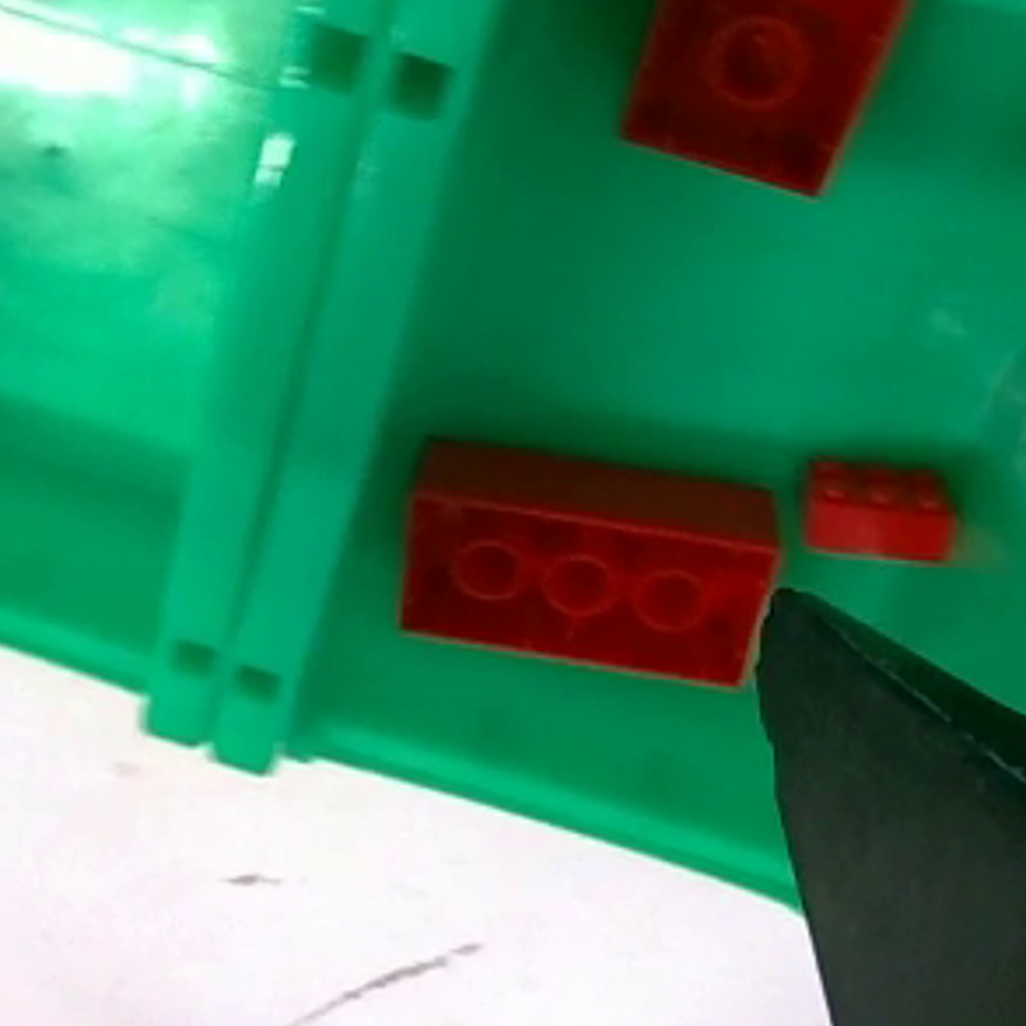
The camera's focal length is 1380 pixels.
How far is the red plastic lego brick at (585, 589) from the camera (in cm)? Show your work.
Real size ≈ 3.6 cm
Edges: (574, 661), (606, 468)
Size in the image = sqrt((606 - 574)^2 + (661 - 468)^2) = 196 px
Distance from the camera = focal length * real size / size in the image = 1380 * 3.6 / 196 = 25.3 cm
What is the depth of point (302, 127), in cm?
15.3
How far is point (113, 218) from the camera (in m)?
0.249
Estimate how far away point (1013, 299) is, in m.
0.225
